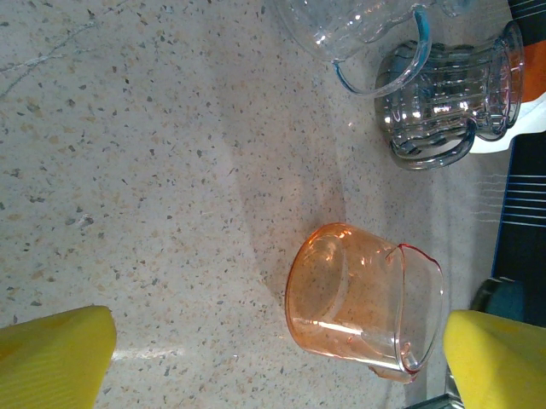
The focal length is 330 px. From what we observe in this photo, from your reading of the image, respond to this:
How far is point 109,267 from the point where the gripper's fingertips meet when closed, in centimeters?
10.5

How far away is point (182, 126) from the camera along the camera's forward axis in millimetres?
180

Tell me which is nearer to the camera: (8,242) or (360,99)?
(8,242)

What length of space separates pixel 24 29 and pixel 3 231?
0.081m

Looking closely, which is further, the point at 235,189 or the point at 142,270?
the point at 235,189

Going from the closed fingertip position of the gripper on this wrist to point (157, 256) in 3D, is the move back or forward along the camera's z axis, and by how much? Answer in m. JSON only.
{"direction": "forward", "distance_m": 0.083}

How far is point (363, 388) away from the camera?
34.5cm

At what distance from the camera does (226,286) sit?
210mm

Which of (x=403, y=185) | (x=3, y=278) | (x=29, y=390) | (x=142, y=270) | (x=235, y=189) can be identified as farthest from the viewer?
(x=403, y=185)

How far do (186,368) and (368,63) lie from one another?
28.7 cm

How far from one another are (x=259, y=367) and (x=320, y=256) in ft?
0.296

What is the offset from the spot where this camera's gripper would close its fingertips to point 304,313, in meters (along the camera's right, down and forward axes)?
(0.020, 0.040, 0.131)

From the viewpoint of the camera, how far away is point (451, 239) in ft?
1.623

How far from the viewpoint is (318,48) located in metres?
0.235

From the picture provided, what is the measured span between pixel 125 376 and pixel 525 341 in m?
0.174

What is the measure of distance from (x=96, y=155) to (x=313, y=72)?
16.8 cm

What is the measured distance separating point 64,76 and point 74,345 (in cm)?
11.7

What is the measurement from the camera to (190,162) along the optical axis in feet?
0.610

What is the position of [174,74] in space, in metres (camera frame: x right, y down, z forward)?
(-0.052, -0.069, 0.175)

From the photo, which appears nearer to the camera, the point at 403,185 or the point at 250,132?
the point at 250,132

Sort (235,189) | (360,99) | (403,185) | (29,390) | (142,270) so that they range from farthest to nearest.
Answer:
(403,185), (360,99), (235,189), (142,270), (29,390)

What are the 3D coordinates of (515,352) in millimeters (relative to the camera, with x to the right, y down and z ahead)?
(49, 30, 66)

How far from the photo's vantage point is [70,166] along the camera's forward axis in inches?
5.71

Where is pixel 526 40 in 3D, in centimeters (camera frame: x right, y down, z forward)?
(55.2, -35.6, 71.6)

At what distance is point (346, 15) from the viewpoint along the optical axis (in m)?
0.213

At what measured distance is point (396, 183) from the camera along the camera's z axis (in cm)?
35.8

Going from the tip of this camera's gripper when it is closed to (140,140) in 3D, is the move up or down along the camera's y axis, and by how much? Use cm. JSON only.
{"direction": "up", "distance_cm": 6.6}
